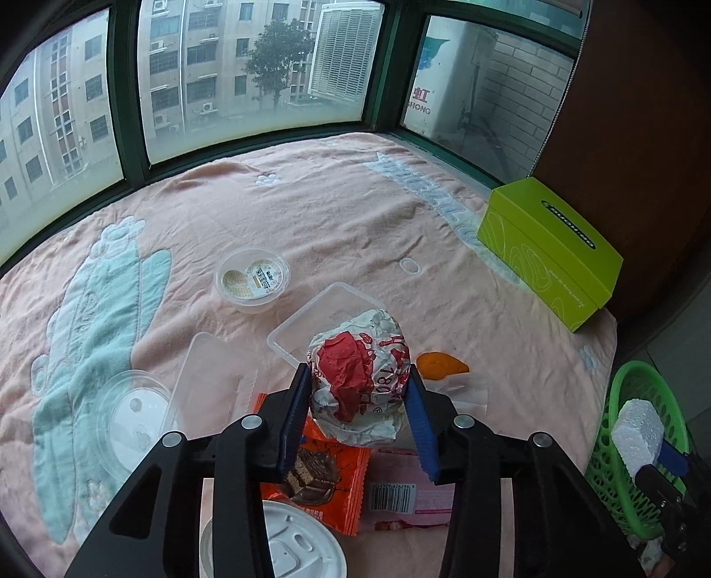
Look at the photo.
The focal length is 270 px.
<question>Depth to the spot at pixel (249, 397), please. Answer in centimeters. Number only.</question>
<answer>19</answer>
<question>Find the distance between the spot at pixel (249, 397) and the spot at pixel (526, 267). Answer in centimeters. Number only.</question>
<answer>36</answer>
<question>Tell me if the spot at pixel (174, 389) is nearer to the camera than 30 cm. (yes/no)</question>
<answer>Yes</answer>
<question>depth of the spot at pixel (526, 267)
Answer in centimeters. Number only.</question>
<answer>32</answer>
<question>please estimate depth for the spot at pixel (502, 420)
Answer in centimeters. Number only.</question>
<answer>20</answer>
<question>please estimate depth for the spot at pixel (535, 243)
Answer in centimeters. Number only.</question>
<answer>29</answer>
